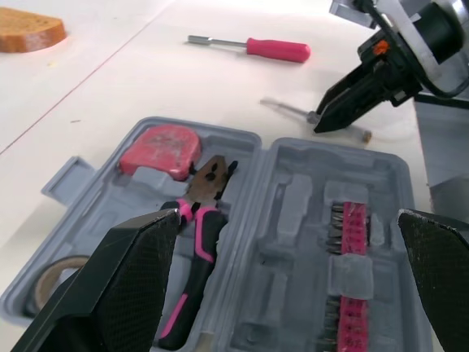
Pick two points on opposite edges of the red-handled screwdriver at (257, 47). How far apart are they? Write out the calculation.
Real span ≈ 17.3 cm
Opposite edges: (187, 38), (309, 54)
Apparent span = √((309 − 187)² + (54 − 38)²) = 123 px
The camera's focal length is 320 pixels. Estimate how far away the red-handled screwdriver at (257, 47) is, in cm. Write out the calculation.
Distance = focal length × real span ÷ apparent span = 320 × 17.3 ÷ 123 = 45.0 cm
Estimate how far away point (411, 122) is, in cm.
34.9
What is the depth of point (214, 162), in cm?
26.9
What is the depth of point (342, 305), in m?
0.194
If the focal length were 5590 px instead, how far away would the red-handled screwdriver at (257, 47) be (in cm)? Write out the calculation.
Distance = focal length × real span ÷ apparent span = 5590 × 17.3 ÷ 123 = 786.2 cm
